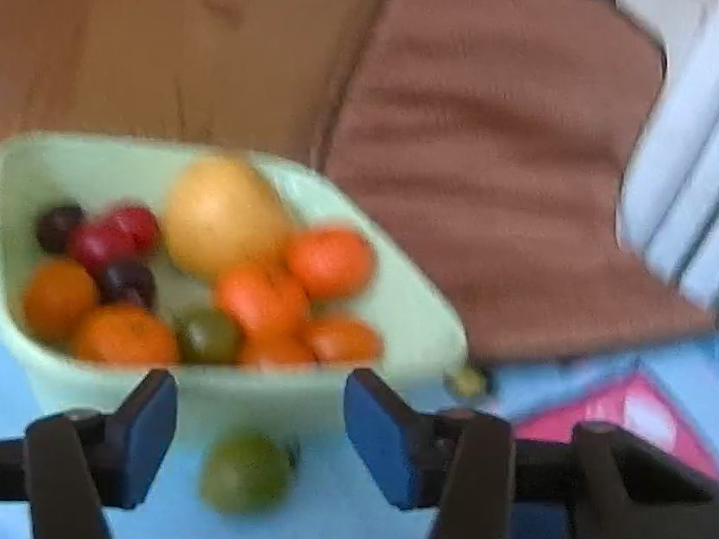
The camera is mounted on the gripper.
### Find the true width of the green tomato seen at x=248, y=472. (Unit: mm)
29

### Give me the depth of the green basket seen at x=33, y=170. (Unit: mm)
281

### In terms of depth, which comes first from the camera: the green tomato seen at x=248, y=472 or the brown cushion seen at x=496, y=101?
green tomato

